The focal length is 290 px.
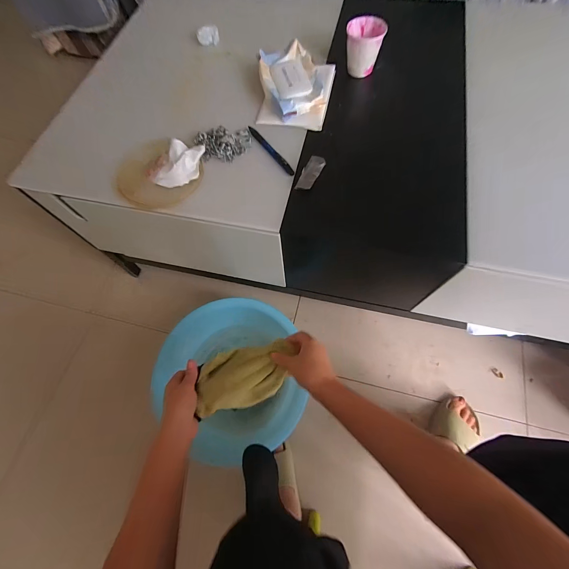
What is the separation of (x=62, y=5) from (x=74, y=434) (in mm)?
1599

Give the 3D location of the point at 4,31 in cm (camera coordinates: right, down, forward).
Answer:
(-125.8, -113.6, 128.2)

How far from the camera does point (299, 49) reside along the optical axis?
545 millimetres

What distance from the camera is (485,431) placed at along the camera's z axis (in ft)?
2.370

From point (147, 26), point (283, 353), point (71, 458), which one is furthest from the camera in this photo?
point (71, 458)

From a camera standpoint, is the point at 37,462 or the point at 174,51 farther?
the point at 37,462

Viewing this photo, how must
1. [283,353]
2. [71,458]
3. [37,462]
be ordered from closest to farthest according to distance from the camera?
[283,353], [37,462], [71,458]

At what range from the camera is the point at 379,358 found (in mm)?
774

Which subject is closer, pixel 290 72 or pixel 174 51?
pixel 290 72

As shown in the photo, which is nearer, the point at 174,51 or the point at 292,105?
the point at 292,105

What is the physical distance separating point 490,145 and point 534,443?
698 mm

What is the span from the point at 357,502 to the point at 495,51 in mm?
1231

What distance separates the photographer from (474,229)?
80.8 centimetres

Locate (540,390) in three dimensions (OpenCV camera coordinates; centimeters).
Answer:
(65.5, 27.2, 73.3)

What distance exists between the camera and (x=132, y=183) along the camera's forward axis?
0.461m

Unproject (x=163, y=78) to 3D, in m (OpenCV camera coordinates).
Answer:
(-0.261, -0.444, 0.615)

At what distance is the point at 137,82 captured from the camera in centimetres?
59.9

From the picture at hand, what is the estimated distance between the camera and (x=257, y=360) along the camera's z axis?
0.475 metres

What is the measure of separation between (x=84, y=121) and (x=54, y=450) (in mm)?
1022

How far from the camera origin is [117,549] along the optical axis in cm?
28.6

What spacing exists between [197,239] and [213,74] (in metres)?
0.353

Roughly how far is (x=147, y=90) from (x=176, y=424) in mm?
655

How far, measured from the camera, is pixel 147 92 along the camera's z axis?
0.606 m
